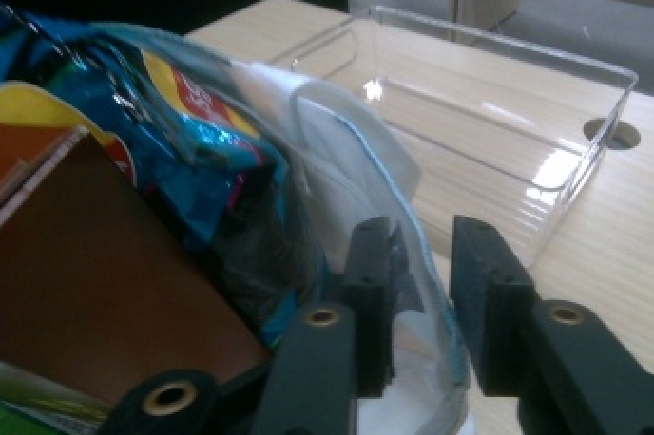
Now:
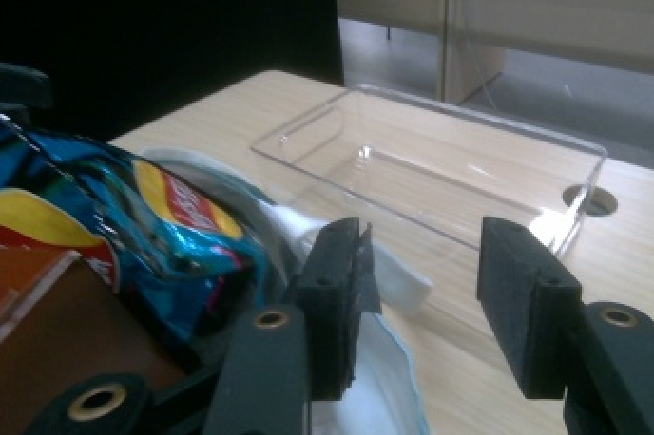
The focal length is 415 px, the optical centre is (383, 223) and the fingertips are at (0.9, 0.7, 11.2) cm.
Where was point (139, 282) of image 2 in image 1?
[158, 175]
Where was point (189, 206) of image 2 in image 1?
[203, 103]
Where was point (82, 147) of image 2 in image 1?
[84, 28]
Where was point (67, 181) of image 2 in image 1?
[74, 65]
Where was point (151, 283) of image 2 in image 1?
[170, 173]
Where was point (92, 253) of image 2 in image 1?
[106, 150]
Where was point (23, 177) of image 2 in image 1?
[23, 69]
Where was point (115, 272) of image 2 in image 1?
[131, 172]
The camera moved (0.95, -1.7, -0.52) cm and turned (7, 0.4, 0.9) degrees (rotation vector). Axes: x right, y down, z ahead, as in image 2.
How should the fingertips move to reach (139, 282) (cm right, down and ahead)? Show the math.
Same point in image 1: (158, 175)
Lens distortion: small
With the camera's turn undone = (158, 175) rotated by (-7, -0.4, -0.9) degrees = (155, 229)
Parallax in y = 229 - 282 = -53 px
Pixels from centre = 229 - 223 = 6 px
Depth = (focal length * move down - pixels from centre * move ahead) / parallax = (415 * (-1.7) - 6 * (-0.52)) / (-53) = (-705.5 - (-3.12)) / (-53) = -702.38 / (-53) = 13.3 cm
Right of the camera = (x - centre x) * depth / focal length = (139 - 383) * 13.3 / 415 = -7.8 cm
Down from the camera = (y - centre y) * depth / focal length = (282 - 223) * 13.3 / 415 = 1.9 cm
From the fingertips = (right, down, depth) - fingertips = (-7.8, 1.9, 13.3) - (0.9, 0.7, 11.2) = (-8.7, 1.2, 2.1) cm
Is that point where the fingertips would close? no
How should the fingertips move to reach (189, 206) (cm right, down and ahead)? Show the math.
Same point in image 1: (203, 103)
Lens distortion: small
With the camera's turn undone = (203, 103) rotated by (-7, -0.4, -0.9) degrees = (203, 159)
Parallax in y = 159 - 206 = -47 px
Pixels from centre = 159 - 223 = -64 px
Depth = (focal length * move down - pixels from centre * move ahead) / parallax = (415 * (-1.7) - (-64) * (-0.52)) / (-47) = (-705.5 - 33.28) / (-47) = -738.78 / (-47) = 15.7 cm
Right of the camera = (x - centre x) * depth / focal length = (189 - 383) * 15.7 / 415 = -7.3 cm
Down from the camera = (y - centre y) * depth / focal length = (206 - 223) * 15.7 / 415 = -0.6 cm
From the fingertips = (right, down, depth) - fingertips = (-7.3, -0.6, 15.7) - (0.9, 0.7, 11.2) = (-8.2, -1.3, 4.5) cm
Is that point where the fingertips would close? no
